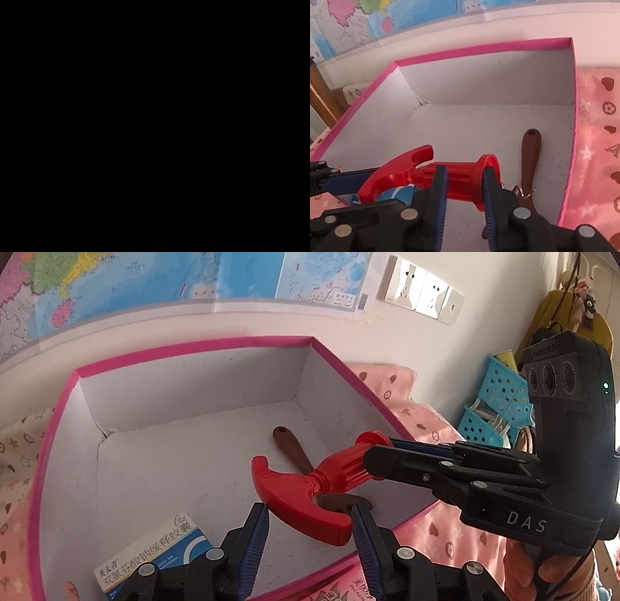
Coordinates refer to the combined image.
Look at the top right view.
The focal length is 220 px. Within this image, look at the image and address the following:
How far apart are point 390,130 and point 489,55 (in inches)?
8.33

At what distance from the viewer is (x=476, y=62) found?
0.293 metres

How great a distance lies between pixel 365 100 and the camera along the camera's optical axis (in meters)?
0.313

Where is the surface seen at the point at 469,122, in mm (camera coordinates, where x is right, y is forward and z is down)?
(6, 336, -6)

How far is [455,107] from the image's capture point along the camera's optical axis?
0.374m

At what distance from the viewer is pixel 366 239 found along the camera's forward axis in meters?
0.069

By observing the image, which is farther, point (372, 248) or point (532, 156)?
point (532, 156)

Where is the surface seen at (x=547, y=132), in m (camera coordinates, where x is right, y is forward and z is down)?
(0.107, 0.266, 0.010)

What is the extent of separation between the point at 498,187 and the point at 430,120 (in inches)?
11.31

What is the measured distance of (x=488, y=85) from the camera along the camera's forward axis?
31.8 centimetres

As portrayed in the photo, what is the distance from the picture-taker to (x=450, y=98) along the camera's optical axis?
0.373m

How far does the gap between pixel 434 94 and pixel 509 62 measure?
161mm

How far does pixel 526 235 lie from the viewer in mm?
69

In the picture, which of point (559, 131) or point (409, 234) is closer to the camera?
point (409, 234)

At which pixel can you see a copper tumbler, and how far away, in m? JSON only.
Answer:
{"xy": [314, 88], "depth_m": 0.441}

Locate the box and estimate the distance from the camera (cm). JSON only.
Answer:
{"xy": [483, 49], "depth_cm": 27.3}

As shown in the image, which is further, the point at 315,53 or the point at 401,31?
the point at 315,53

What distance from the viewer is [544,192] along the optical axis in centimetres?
21.2

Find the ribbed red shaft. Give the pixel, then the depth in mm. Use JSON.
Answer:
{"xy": [461, 179], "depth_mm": 127}

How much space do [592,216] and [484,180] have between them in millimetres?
147
